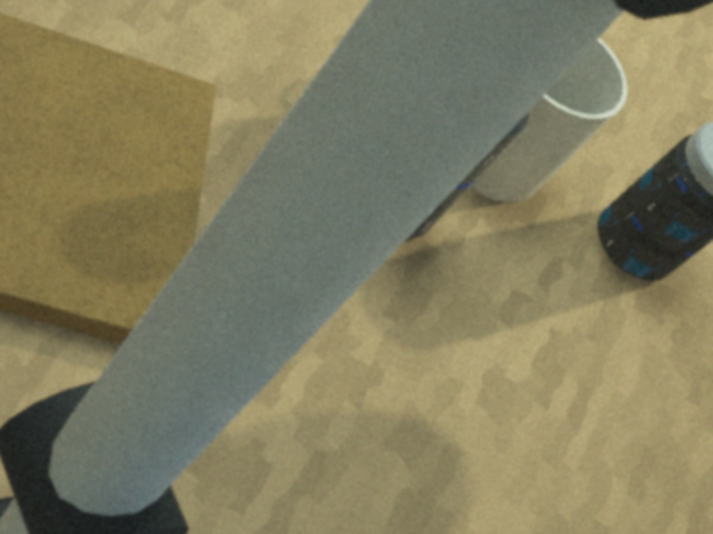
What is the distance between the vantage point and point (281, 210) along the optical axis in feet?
1.161

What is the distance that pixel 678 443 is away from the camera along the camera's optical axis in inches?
36.25

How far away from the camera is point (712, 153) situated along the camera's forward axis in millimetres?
902

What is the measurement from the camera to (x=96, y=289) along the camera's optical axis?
2.461ft

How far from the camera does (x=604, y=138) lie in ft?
3.453

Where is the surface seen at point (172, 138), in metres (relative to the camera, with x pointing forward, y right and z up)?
(0.833, -0.120, 0.084)

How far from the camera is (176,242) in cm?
79.3

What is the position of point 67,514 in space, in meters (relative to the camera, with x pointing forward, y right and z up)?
(0.509, -0.115, -0.099)

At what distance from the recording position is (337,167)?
33.4 centimetres

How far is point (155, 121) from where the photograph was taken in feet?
2.735

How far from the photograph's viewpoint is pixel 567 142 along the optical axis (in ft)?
2.983
